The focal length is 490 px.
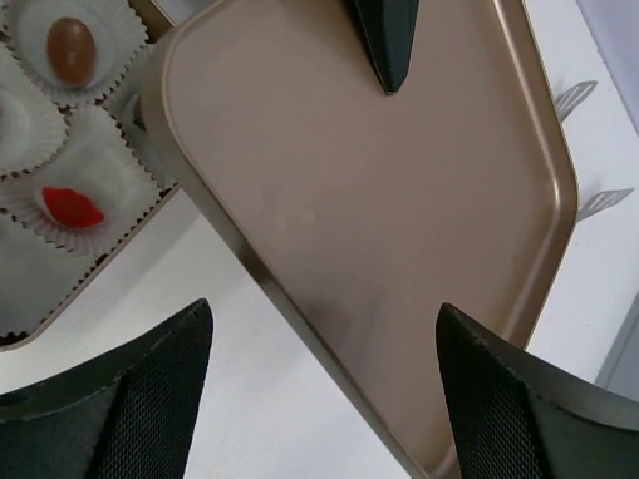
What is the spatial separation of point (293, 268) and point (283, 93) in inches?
2.00

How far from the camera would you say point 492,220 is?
22.6 cm

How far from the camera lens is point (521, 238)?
0.245 metres

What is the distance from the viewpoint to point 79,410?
74 millimetres

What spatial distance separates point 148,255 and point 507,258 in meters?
0.209

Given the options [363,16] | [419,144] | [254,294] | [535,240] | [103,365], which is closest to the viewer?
[103,365]

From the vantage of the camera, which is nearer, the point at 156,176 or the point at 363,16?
the point at 363,16

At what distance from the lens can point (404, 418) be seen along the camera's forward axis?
0.176m

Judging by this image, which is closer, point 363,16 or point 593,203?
point 363,16

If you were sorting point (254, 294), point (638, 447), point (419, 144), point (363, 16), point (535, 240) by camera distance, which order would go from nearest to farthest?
point (638, 447)
point (363, 16)
point (419, 144)
point (535, 240)
point (254, 294)

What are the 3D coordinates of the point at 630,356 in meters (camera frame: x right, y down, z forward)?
(0.426, 0.160, 0.653)

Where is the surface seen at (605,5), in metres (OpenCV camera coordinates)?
(0.332, -0.271, 0.562)

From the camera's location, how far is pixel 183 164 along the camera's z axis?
115 millimetres

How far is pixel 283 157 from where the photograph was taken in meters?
0.143

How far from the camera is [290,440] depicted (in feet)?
1.164

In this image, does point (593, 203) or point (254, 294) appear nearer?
point (254, 294)

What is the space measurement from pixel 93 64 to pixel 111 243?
0.100 meters

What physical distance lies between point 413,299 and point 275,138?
0.082 m

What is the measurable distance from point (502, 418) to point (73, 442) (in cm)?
7.4

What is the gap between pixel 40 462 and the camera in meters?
0.064

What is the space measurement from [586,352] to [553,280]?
386 mm

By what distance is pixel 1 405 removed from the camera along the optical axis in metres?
0.074

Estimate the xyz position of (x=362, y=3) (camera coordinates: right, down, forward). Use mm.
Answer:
(13, -71, 148)
